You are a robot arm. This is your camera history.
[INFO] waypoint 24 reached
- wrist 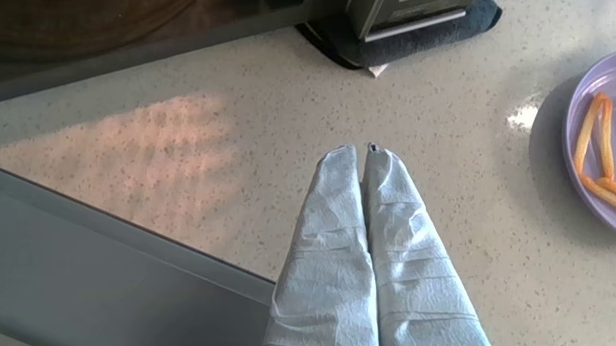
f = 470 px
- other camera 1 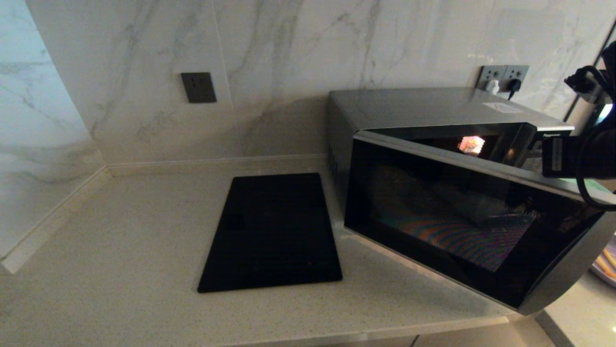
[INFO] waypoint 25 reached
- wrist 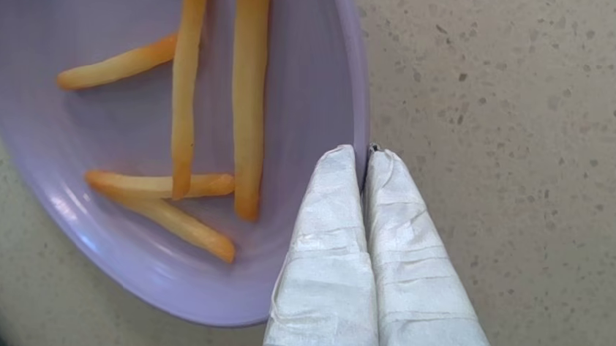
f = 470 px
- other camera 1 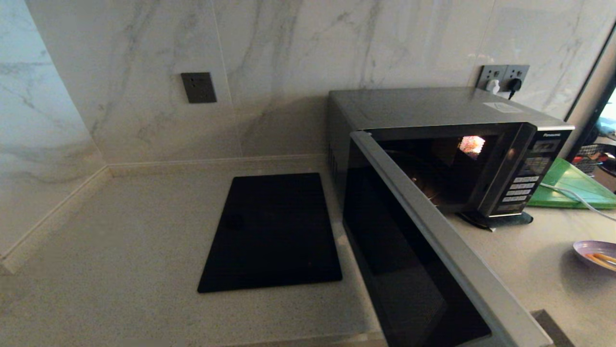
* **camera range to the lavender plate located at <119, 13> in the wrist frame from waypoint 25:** 8.1 in
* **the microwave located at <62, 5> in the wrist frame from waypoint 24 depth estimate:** 14.5 in
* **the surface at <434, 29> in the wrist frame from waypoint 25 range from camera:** 7.3 in
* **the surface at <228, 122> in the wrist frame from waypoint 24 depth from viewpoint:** 16.8 in
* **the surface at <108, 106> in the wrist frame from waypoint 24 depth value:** 16.4 in
